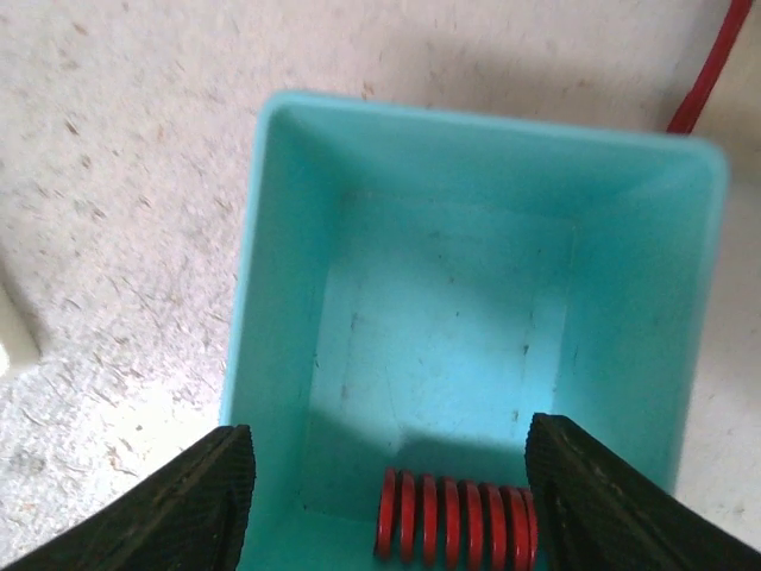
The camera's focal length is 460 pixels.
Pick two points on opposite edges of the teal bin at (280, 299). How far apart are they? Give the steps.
Real size ≈ 10.7 cm
Edges: (231, 326), (691, 381)
Size in pixels = sqrt((691 - 231)^2 + (381 - 326)^2) = 463 px
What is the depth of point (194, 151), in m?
0.18
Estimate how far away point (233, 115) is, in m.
0.18
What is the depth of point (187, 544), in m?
0.07
